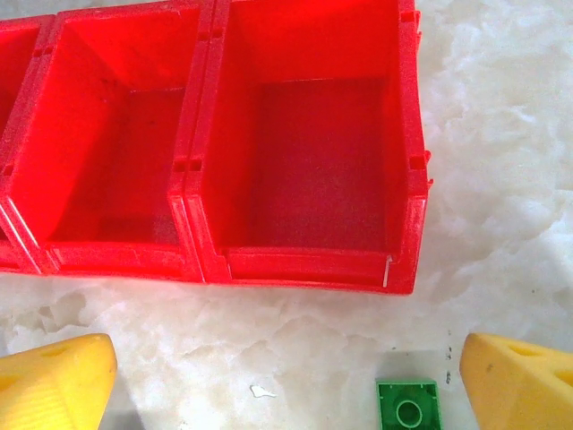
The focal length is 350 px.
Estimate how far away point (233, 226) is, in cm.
22.1
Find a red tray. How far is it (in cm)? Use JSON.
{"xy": [226, 141], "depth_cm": 21.0}
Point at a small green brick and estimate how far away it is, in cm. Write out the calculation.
Position in the image: (408, 403)
Opposite edges: (380, 405), (439, 404)
Apparent size = sqrt((439 - 380)^2 + (405 - 404)^2) = 59 px
Physical size: about 3.0 cm
Depth = focal length * physical size / apparent size = 350 * 3.0 / 59 = 17.8 cm
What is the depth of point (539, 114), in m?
0.24
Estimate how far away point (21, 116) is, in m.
0.22
